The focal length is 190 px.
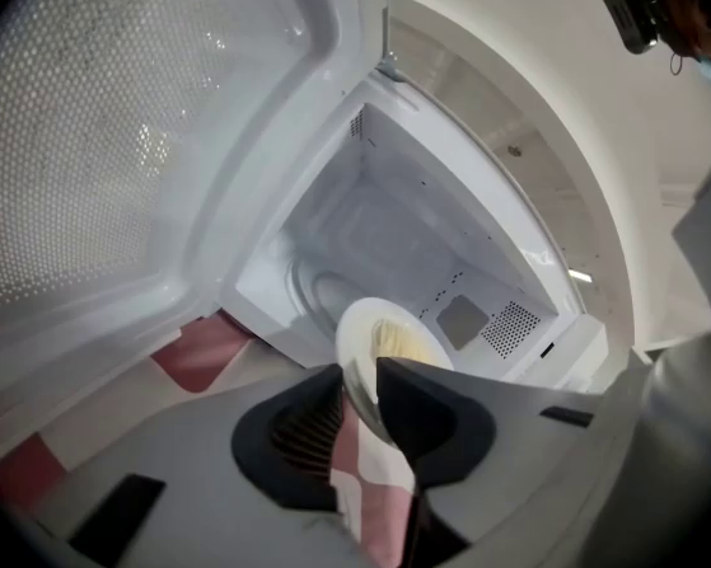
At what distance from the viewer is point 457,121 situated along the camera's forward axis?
0.094m

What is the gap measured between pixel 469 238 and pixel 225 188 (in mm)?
308

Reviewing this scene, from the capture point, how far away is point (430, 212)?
0.985 feet

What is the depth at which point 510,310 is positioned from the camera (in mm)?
211

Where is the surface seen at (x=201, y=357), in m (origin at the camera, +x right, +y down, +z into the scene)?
(-0.118, 0.059, 0.120)

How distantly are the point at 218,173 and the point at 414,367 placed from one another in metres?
0.135

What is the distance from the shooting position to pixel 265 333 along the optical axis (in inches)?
6.30

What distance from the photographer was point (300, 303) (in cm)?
18.8

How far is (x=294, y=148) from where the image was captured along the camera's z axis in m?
0.091

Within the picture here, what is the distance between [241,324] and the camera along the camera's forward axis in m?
0.169

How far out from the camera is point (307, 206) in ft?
0.842

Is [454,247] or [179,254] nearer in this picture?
[179,254]

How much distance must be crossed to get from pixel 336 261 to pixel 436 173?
0.937ft

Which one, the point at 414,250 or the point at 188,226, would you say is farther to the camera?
the point at 414,250

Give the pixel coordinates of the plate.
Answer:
(391, 336)

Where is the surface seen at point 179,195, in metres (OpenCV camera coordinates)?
(-0.078, -0.038, 0.061)

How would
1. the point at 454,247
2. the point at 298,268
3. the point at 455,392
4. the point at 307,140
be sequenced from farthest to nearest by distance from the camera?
the point at 454,247 → the point at 298,268 → the point at 307,140 → the point at 455,392

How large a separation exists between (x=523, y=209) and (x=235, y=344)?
0.864 ft
